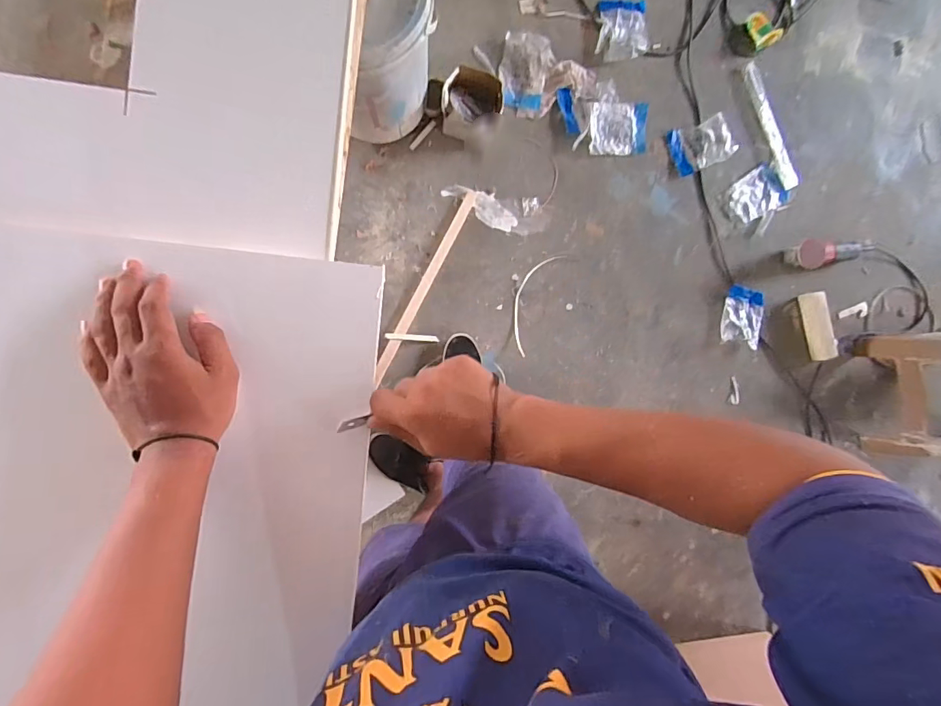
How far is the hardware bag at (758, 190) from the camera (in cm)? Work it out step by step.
Edges: (728, 213), (780, 181)
True size ~ 18.4 cm
Size in the image = sqrt((780 - 728)**2 + (213 - 181)**2) = 61 px
Focal length ~ 470 px
Distance = focal length * true size / size in the image = 470 * 18.4 / 61 = 141.8 cm
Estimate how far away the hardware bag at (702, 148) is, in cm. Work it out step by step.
Edges: (668, 158), (732, 134)
True size ~ 20.1 cm
Size in the image = sqrt((732 - 668)**2 + (158 - 134)**2) = 68 px
Distance = focal length * true size / size in the image = 470 * 20.1 / 68 = 138.9 cm
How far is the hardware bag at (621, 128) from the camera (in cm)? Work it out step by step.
Edges: (588, 128), (646, 128)
True size ~ 16.7 cm
Size in the image = 646 - 588 = 58 px
Distance = focal length * true size / size in the image = 470 * 16.7 / 58 = 135.3 cm
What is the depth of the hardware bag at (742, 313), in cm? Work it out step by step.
Edges: (737, 284), (725, 343)
True size ~ 17.9 cm
Size in the image = sqrt((737 - 725)**2 + (343 - 284)**2) = 60 px
Distance = focal length * true size / size in the image = 470 * 17.9 / 60 = 140.2 cm
